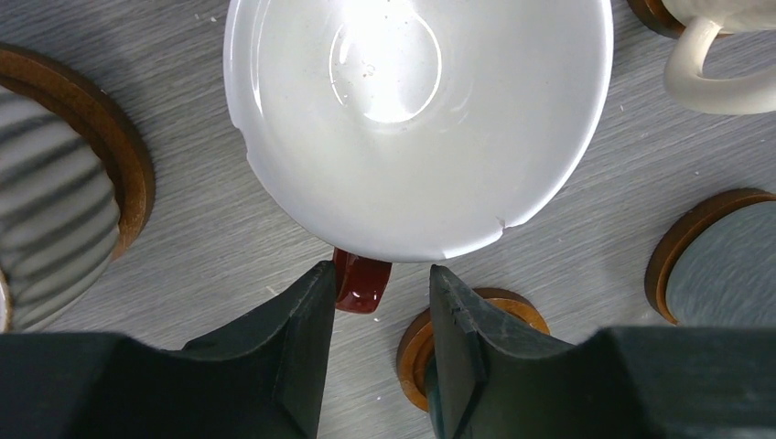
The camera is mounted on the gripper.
Is the TCP nearer the coaster at pixel 33,75 or the ribbed grey-white cup at pixel 58,200?
1) the ribbed grey-white cup
2) the coaster
=> 1
